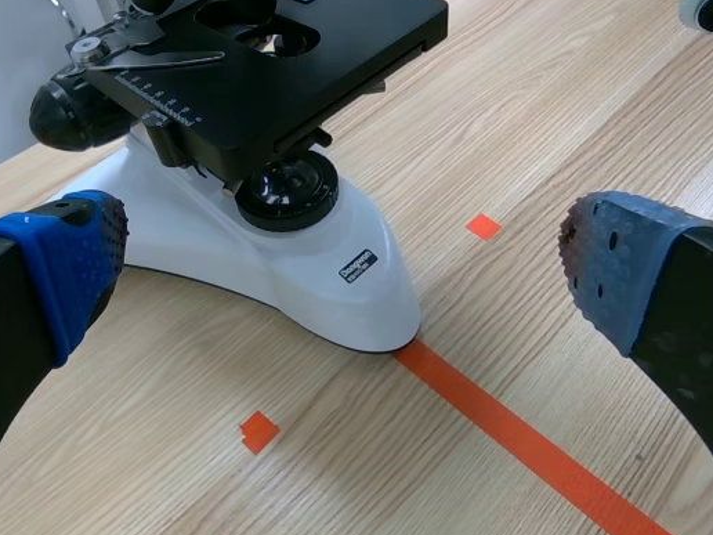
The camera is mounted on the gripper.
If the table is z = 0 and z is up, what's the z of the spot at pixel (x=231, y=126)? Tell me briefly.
It's 184 mm up.
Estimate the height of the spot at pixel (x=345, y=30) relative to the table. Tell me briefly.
Its height is 185 mm.
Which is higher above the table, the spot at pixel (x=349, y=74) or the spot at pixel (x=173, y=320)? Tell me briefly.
The spot at pixel (x=349, y=74) is higher.
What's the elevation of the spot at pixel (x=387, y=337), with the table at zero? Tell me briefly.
Its height is 23 mm.
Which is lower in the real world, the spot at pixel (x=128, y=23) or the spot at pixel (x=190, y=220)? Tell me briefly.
It's the spot at pixel (x=190, y=220).
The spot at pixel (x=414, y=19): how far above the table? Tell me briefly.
It's 185 mm up.
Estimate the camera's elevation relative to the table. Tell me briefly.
The camera is at 308 mm.
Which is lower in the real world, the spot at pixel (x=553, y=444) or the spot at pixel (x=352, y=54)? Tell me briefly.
It's the spot at pixel (x=553, y=444).
